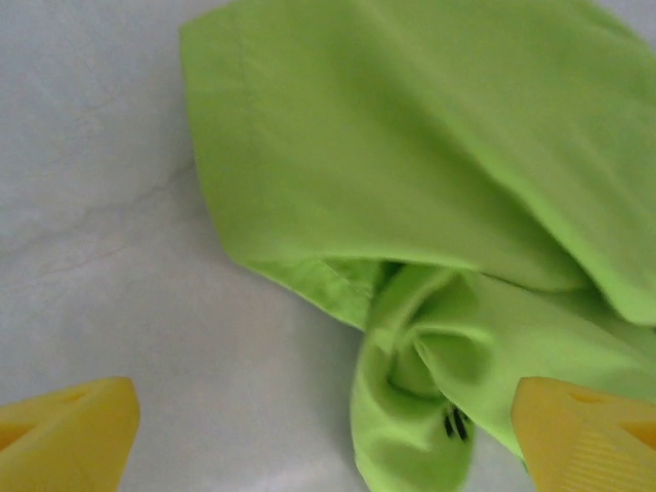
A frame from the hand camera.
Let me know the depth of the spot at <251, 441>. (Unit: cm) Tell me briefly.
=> Maybe 17.8 centimetres.
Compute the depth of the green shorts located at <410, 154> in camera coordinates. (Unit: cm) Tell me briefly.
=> 15.5 centimetres.
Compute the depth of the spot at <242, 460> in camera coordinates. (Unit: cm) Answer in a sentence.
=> It's 17.6 centimetres away.
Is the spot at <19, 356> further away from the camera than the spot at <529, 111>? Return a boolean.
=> False
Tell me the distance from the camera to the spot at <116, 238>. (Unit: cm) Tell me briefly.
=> Looks like 15.8 centimetres.
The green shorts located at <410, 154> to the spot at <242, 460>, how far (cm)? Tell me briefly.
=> Close to 14.8 centimetres.
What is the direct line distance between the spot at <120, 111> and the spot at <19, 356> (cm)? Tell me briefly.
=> Roughly 10.0 centimetres in a straight line.
